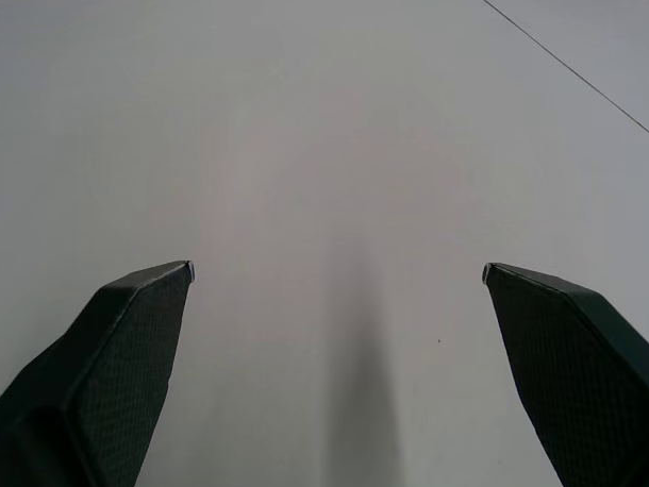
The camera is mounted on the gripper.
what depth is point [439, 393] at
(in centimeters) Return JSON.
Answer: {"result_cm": 13.1}
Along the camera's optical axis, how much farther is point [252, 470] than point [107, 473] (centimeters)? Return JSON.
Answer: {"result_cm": 4.6}
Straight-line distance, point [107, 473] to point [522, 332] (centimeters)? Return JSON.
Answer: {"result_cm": 7.6}
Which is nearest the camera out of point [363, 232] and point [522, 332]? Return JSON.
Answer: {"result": "point [522, 332]"}
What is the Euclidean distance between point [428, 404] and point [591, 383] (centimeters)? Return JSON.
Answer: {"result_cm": 7.1}
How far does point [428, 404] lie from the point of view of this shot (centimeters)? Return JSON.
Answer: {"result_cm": 12.9}
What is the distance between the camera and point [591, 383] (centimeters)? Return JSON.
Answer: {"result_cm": 6.4}
